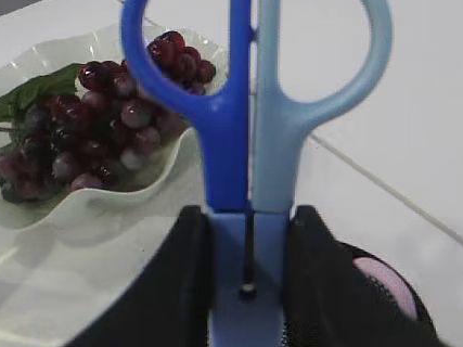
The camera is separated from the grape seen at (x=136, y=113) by 32.7 centimeters.
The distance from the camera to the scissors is 10.8 centimeters.
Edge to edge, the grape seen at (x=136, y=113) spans 1.8 centimeters.
